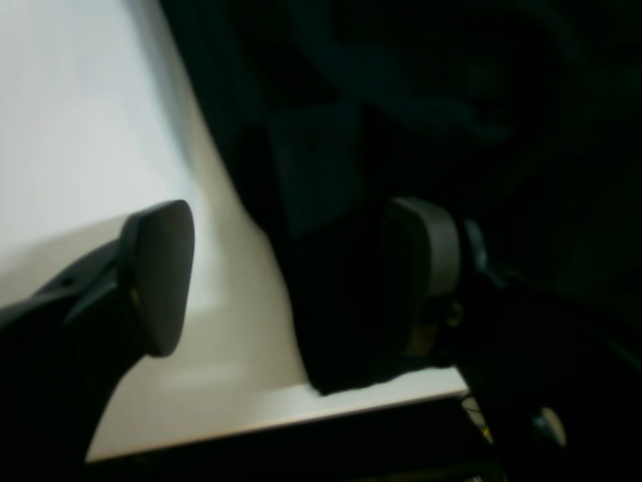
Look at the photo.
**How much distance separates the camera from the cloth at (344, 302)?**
~11.8 cm

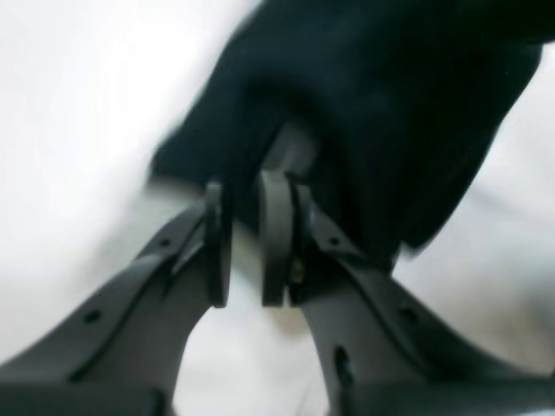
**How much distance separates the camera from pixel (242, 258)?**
~19.2 cm

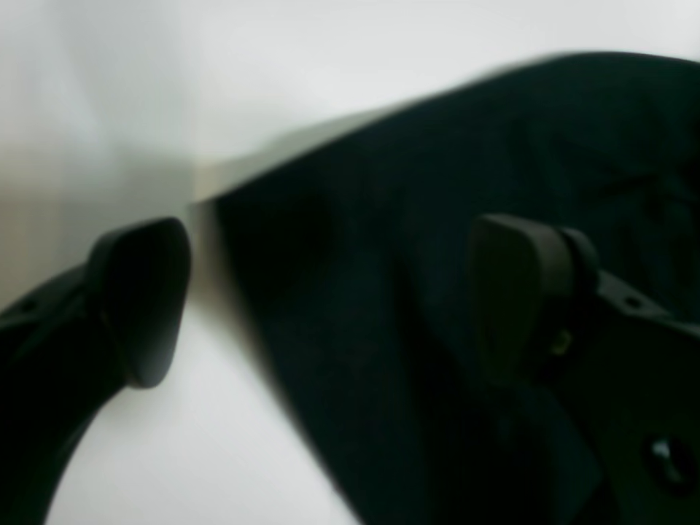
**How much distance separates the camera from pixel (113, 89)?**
~12.1 cm

